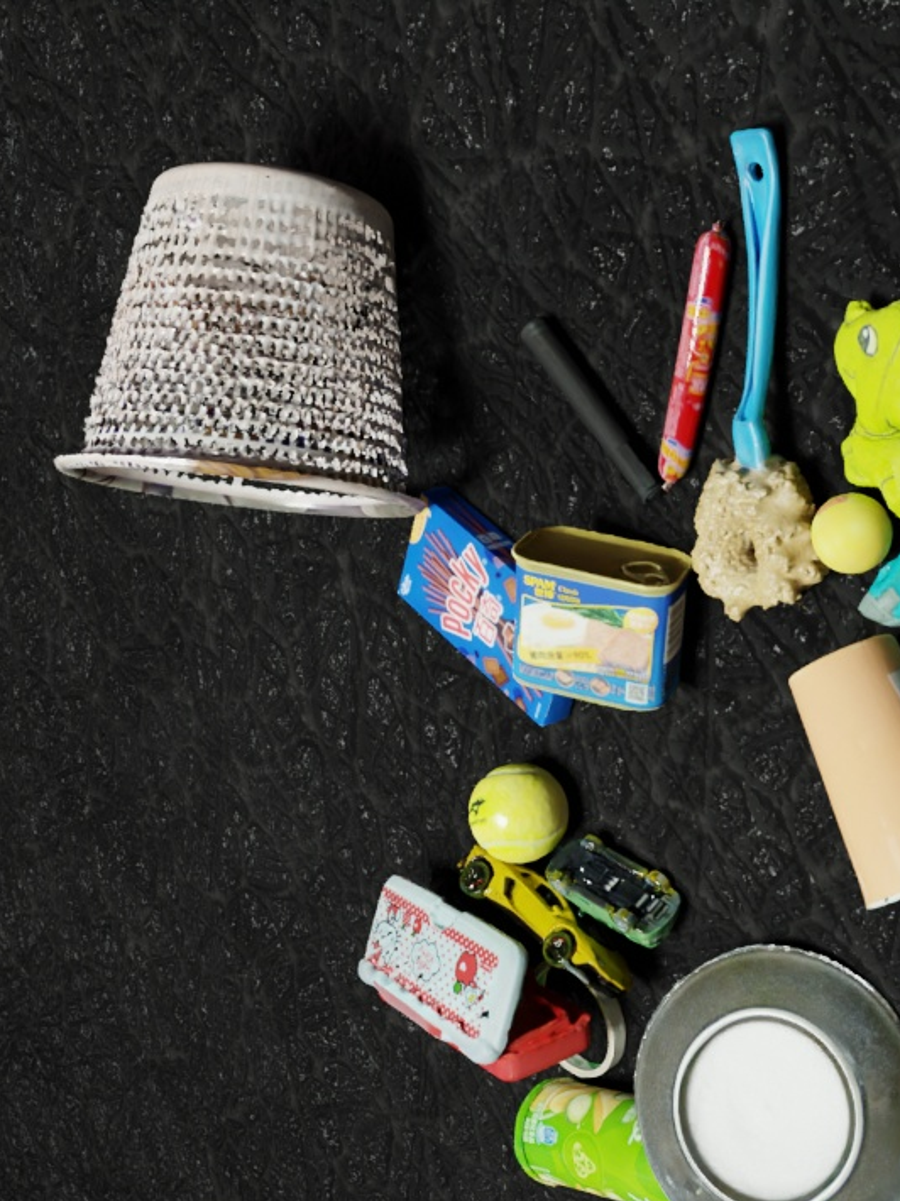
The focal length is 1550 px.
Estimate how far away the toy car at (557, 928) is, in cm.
102.2
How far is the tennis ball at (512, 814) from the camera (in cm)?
101.5
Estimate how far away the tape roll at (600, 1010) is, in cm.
107.0
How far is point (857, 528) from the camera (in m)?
0.76
